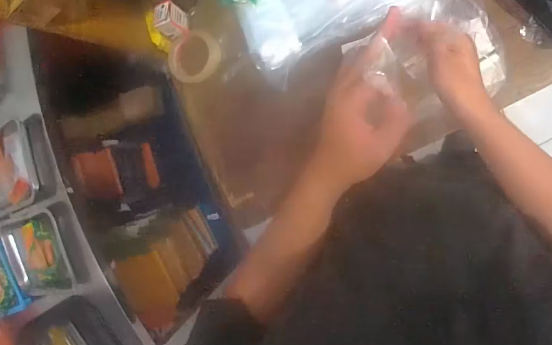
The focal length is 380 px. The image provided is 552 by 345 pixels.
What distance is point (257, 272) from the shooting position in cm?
41.4

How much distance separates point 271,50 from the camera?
65.2 centimetres

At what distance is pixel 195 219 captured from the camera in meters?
1.499

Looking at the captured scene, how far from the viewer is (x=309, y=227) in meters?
0.390

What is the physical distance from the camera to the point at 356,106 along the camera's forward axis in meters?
0.327

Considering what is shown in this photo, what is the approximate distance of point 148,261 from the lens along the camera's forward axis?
3.863 feet

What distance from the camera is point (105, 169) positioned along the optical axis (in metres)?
1.428

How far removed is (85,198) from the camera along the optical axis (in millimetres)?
1368

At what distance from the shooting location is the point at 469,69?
1.201 feet

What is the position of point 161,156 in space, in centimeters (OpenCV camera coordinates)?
(-51.4, -5.5, 165.0)
